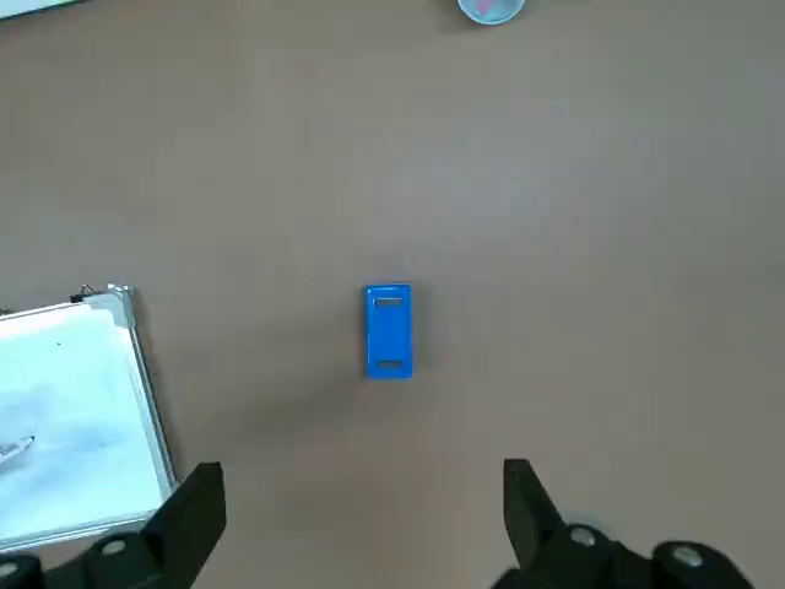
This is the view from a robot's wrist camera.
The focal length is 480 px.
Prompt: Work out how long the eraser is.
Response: I'd guess 10.8 cm.

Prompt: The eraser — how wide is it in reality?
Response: 5.4 cm wide.

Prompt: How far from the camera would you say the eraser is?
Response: The eraser sits about 54.1 cm away.

